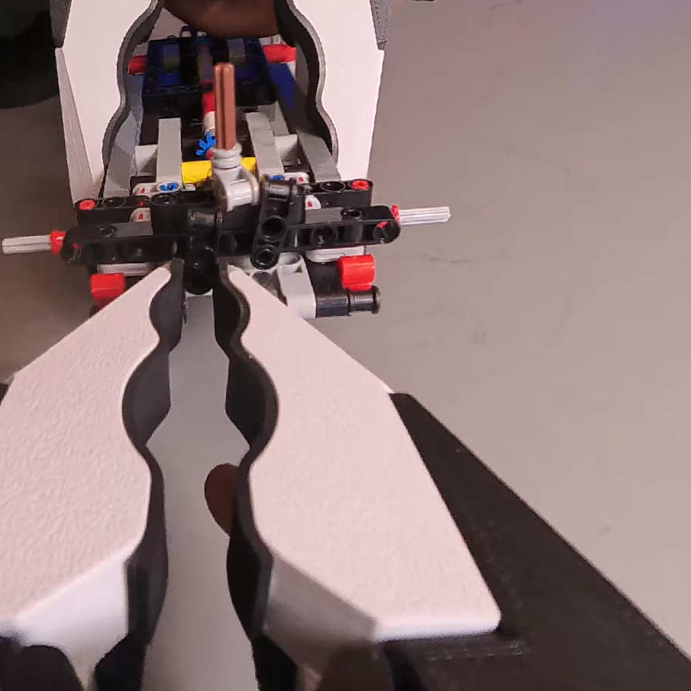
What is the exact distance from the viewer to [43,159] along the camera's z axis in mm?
307

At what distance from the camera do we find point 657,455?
209 millimetres

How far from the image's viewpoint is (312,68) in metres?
0.205

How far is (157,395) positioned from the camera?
10.0 cm

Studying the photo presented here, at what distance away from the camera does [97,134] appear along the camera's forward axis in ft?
0.606

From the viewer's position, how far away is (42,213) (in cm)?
27.9

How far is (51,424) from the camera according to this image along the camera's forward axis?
0.264 ft
